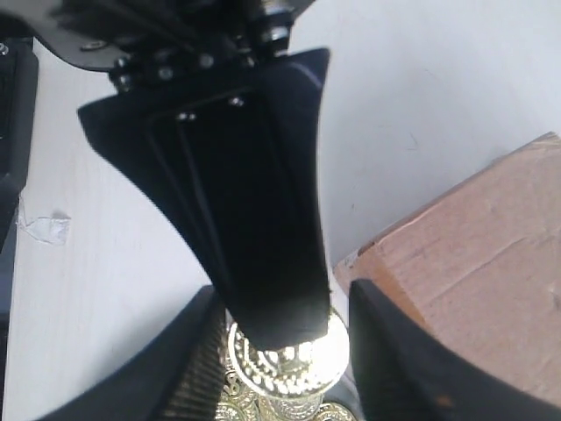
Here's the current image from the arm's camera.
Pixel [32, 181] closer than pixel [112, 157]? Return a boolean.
false
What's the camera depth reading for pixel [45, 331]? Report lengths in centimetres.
The depth is 29.4 centimetres.
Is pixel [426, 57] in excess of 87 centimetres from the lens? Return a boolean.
false
